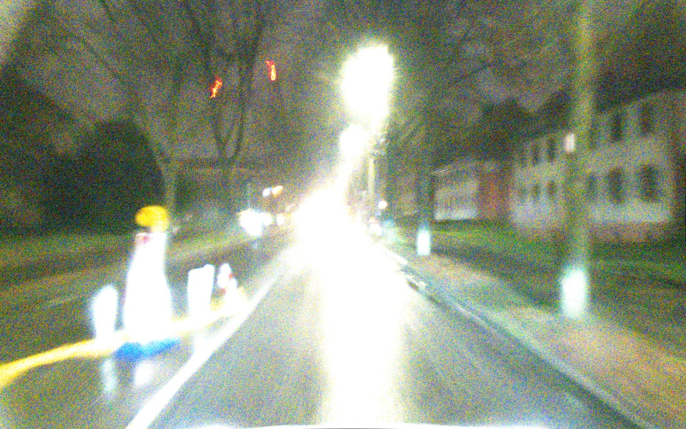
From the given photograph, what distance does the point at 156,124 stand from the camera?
1863 centimetres

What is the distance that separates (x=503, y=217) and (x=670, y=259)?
111 ft

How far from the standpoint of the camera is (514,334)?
7168mm

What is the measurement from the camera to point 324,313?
8.40 metres

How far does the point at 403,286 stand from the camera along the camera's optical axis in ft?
38.8

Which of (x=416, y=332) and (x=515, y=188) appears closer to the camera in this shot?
(x=416, y=332)

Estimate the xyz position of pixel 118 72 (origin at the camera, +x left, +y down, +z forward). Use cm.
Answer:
(722, -415, 1813)

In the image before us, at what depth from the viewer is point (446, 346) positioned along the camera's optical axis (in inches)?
265

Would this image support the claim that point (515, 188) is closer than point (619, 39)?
No

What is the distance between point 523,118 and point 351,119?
24.8m

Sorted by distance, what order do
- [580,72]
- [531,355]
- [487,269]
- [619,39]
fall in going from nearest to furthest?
[531,355]
[619,39]
[580,72]
[487,269]

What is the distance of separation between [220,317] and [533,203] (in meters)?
40.1

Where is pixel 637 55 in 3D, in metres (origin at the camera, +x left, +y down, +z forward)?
(-3.79, -1.94, 7.56)

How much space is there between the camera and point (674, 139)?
2599 cm

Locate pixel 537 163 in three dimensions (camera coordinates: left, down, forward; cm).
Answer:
(-1411, -341, 4316)

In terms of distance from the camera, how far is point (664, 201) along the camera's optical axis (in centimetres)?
2686

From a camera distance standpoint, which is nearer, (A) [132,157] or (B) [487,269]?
(B) [487,269]

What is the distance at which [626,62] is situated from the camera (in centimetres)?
700

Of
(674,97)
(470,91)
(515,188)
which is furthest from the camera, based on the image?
(515,188)

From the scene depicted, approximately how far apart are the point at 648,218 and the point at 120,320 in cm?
2789

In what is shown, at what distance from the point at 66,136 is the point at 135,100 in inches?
695

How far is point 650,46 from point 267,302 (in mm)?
6563

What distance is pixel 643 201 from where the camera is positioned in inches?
1123
